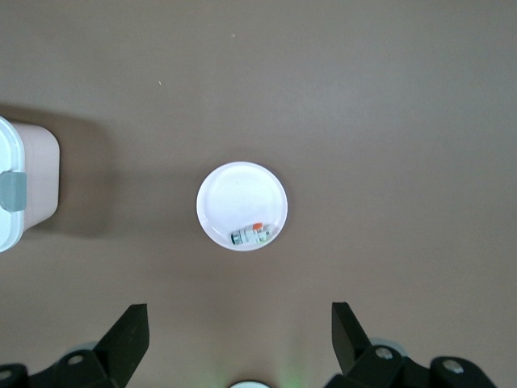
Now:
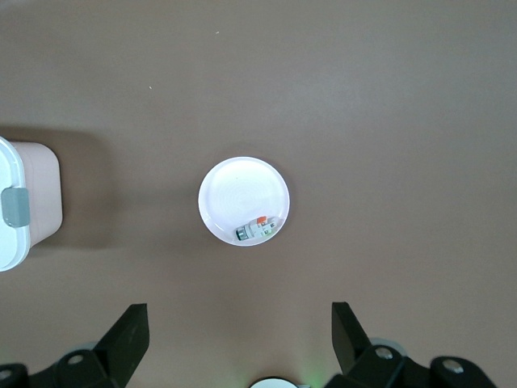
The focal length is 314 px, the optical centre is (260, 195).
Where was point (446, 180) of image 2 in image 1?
[442, 205]
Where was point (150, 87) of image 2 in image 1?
[160, 82]
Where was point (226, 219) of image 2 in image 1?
[223, 222]
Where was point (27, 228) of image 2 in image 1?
[22, 212]
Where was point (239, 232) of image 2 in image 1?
[234, 236]
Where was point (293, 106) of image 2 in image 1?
[301, 116]
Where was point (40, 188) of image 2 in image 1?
[39, 173]
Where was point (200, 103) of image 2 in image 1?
[209, 103]
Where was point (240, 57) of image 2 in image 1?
[253, 62]
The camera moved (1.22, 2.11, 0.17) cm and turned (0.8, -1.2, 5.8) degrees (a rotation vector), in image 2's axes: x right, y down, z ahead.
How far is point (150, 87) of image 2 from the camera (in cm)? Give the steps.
Match in image 1: (160, 82)
Lens distortion: small
With the camera's turn undone = (160, 82) rotated by (-0.8, 1.2, -5.8) degrees = (157, 98)
Parallax in y = 98 − 87 = 11 px
Pixels from centre = 98 − 195 = -97 px
Depth = (focal length × move down − pixels from centre × move ahead) / parallax = (314 × 2.11 − (-97) × 0.17) / 11 = (662.54 − (-16.49)) / 11 = 679.03 / 11 = 61.7 cm
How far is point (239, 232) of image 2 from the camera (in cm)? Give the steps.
Match in image 1: (234, 236)
Lens distortion: small
With the camera's turn undone = (234, 236) rotated by (-0.8, 1.2, -5.8) degrees = (245, 242)
Parallax in y = 242 − 232 = 10 px
Pixels from centre = 242 − 195 = 47 px
Depth = (focal length × move down − pixels from centre × move ahead) / parallax = (314 × 2.11 − 47 × 0.17) / 10 = (662.54 − 7.99) / 10 = 654.55 / 10 = 65.5 cm
